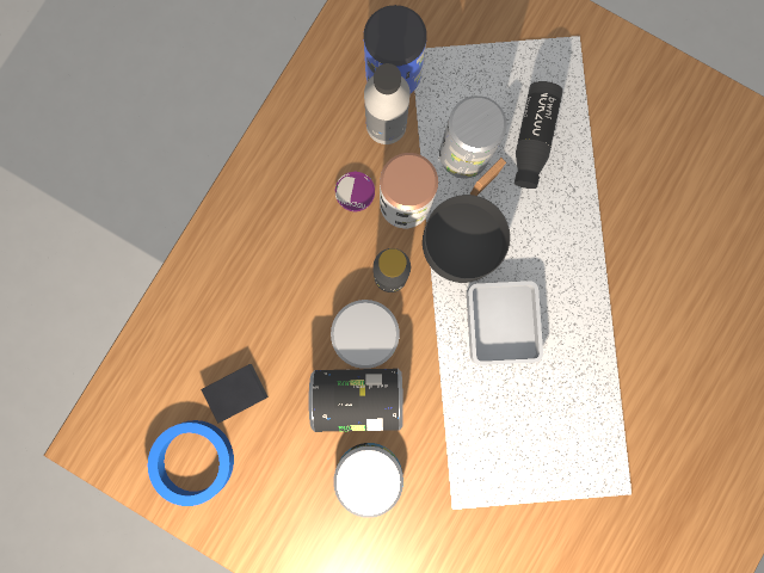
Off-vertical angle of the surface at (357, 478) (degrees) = 90
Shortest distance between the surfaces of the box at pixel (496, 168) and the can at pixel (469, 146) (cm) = 0.8
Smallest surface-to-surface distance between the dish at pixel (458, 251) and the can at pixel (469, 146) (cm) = 3.1
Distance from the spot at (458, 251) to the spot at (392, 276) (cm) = 16.3
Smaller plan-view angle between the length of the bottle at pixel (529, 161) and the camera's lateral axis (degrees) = 77
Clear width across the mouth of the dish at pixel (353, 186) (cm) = 5.0
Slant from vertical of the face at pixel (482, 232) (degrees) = 90
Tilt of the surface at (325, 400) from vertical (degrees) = 84
